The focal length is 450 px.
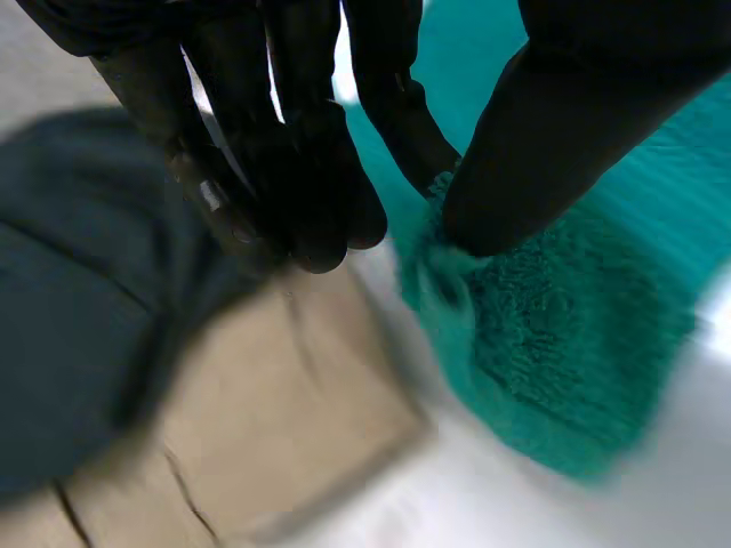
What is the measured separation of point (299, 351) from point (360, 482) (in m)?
0.062

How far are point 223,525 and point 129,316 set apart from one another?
0.105 meters

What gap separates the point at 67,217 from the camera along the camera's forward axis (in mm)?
237

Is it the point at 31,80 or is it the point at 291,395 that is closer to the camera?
the point at 291,395

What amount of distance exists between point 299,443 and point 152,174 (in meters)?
0.161

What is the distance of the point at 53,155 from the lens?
0.247m

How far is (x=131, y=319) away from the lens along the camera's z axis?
0.707ft

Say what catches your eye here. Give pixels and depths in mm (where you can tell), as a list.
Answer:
- dark garment [80, 287]: 220 mm
- towel [548, 331]
- tan cloth [287, 412]: 197 mm

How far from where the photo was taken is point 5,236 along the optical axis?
9.04 inches

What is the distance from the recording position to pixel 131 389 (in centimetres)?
20.4

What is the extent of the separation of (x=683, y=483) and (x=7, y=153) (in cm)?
35.9

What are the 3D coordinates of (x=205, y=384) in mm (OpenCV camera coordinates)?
(-75, 49, 207)

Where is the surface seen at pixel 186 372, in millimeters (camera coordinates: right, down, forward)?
(-83, 44, 207)

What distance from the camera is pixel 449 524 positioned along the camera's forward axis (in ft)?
0.552

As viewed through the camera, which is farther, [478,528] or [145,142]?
[145,142]

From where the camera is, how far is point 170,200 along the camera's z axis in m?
0.234

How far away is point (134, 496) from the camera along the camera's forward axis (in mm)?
196
